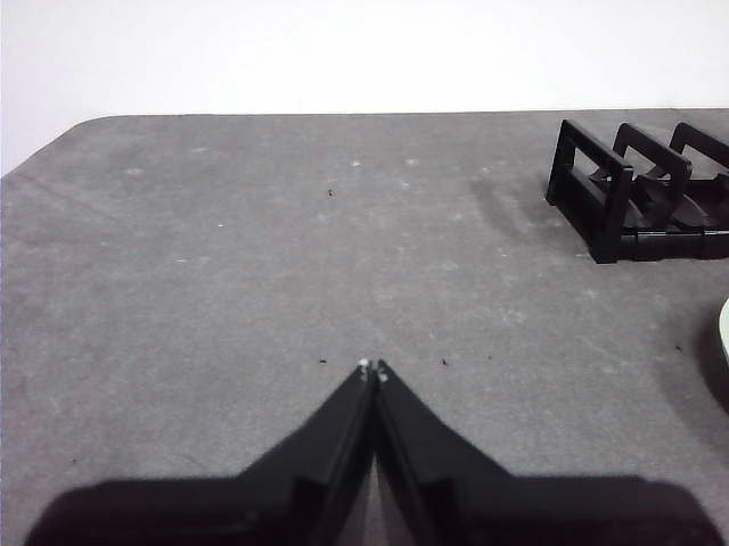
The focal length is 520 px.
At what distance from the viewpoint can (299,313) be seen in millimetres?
344

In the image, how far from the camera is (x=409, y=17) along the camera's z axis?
2.226 feet

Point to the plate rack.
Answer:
(633, 192)

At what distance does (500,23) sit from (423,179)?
0.303 metres

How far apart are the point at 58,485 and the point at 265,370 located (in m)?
0.111

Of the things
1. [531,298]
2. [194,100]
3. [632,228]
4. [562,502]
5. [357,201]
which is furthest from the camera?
[194,100]

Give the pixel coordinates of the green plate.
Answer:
(726, 330)

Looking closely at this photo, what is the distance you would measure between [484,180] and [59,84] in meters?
0.576

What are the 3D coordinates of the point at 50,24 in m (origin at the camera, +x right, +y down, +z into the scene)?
(-0.407, -0.316, 0.652)

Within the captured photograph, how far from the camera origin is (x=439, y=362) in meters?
0.305

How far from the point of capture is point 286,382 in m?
0.291

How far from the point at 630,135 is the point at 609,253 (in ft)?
0.376

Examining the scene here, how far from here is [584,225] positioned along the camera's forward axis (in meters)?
0.425

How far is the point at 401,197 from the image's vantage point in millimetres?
498

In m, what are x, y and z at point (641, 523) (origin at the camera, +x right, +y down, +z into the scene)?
(0.027, 0.025, 0.052)

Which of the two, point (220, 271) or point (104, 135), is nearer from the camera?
point (220, 271)

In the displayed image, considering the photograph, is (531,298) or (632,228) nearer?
(531,298)

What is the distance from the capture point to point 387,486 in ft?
0.335

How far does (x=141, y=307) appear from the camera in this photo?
35.0 centimetres
